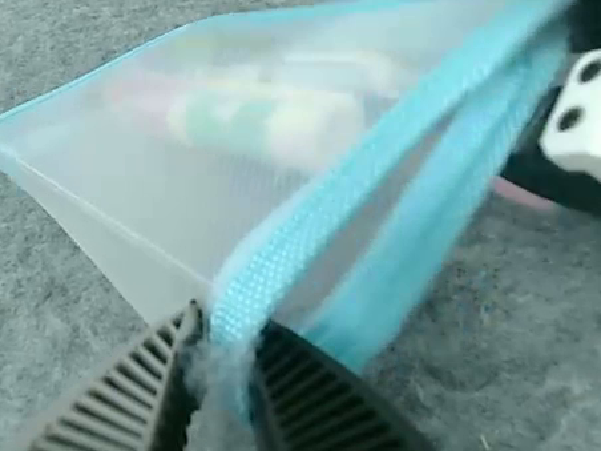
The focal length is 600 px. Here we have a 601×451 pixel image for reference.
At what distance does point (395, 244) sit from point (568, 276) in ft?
0.303

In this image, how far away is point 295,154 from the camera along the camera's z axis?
0.704ft

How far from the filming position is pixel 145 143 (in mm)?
240

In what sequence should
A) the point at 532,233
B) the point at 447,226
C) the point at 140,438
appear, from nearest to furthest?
1. the point at 140,438
2. the point at 447,226
3. the point at 532,233

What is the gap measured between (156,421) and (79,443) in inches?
0.44

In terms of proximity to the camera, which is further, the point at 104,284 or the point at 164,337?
the point at 104,284

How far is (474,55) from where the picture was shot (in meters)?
0.141

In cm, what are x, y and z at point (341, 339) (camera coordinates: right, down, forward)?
(0.9, 2.5, 13.1)

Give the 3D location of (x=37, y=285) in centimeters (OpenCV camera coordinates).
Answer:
(-10.6, 2.4, 23.8)

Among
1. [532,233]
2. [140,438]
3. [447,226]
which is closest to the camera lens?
[140,438]

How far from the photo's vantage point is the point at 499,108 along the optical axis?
0.144m

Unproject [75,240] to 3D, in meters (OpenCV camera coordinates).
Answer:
(-0.095, 0.006, 0.249)

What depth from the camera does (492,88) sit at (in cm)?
14.5

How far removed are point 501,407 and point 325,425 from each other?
4.48 inches

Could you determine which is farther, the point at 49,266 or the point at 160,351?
the point at 49,266

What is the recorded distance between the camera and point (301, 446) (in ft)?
0.282

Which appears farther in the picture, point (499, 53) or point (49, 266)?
point (49, 266)

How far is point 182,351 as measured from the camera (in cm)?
10.4

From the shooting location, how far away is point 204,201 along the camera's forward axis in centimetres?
21.2

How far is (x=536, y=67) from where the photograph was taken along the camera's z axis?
149 millimetres

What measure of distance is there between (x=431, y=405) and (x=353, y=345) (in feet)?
0.231

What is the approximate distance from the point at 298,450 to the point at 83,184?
0.179 metres

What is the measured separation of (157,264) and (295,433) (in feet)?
0.405
